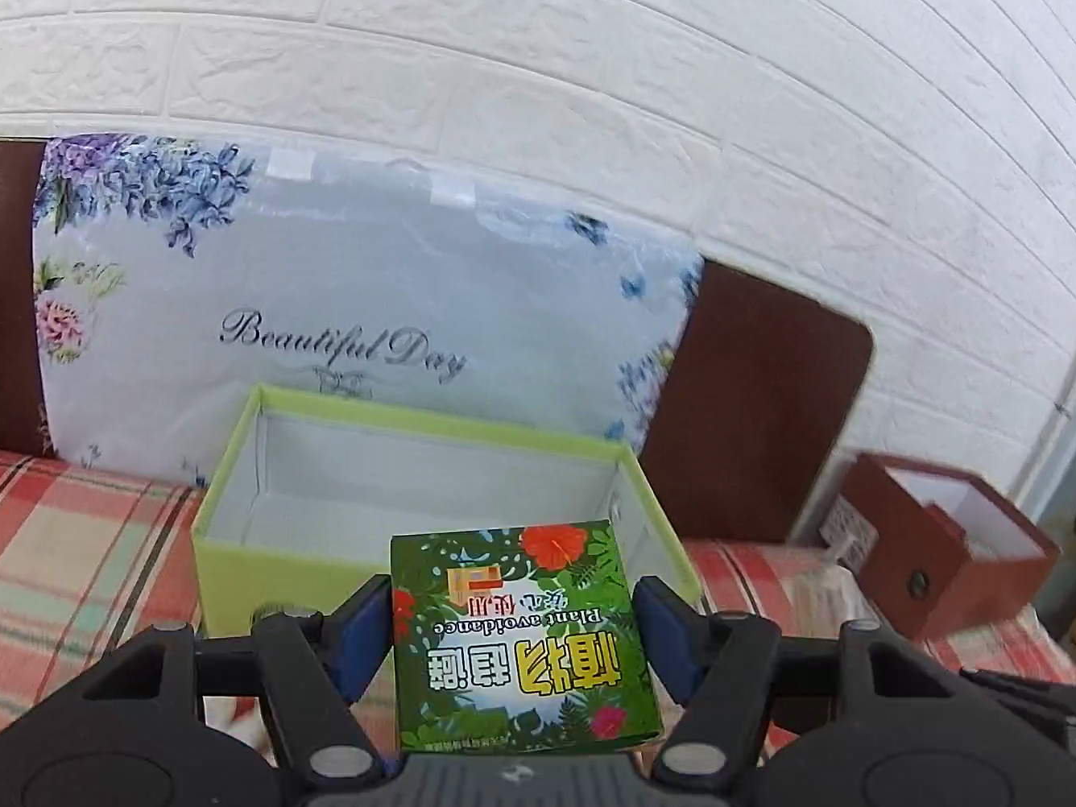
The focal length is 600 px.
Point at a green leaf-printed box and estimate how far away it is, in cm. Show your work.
Pixel: (517, 643)
Endpoints: (395, 649), (637, 632)
Apparent span = sqrt((637 - 395)^2 + (649 - 632)^2) = 243 px
Physical span: about 5.4 cm
Depth = focal length * physical span / apparent span = 600 * 5.4 / 243 = 13.3 cm
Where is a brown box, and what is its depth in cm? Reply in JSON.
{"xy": [942, 556], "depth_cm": 42.9}
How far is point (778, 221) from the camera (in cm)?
42.7
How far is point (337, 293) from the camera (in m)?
0.374
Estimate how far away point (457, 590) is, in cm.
13.3
